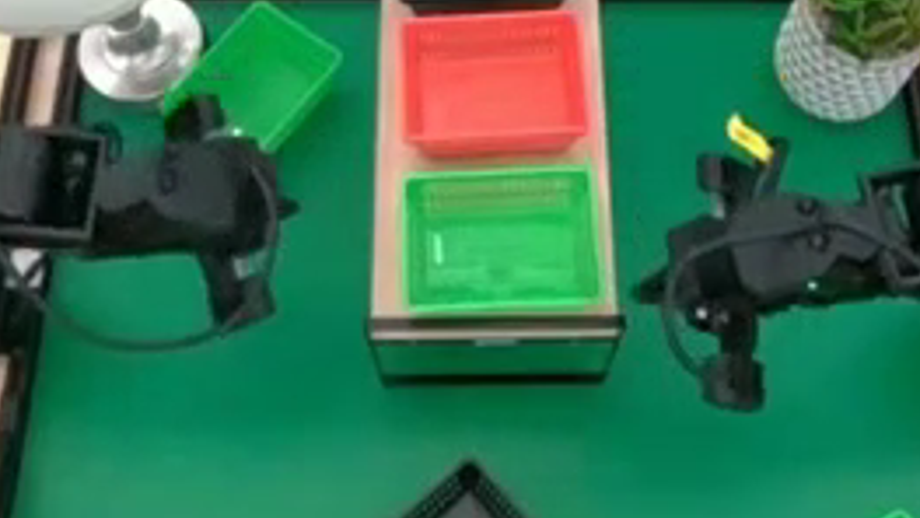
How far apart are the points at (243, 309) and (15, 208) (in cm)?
18.7
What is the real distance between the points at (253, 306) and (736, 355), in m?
0.348
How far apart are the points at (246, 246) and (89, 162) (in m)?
0.155
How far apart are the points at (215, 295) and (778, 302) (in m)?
0.409
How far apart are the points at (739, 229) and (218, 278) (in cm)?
38.3
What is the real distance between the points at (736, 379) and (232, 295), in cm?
36.6
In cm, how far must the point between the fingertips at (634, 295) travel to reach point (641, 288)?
1.4
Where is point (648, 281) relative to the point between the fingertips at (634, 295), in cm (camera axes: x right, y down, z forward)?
0.8, -1.3, -1.6
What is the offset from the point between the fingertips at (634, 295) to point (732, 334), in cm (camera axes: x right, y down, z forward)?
5.7, 1.7, -7.4
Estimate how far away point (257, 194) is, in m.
0.794
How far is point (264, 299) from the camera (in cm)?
83.4
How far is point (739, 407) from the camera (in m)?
0.744
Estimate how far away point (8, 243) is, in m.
0.725
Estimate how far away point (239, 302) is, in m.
0.825
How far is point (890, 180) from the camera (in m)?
0.695
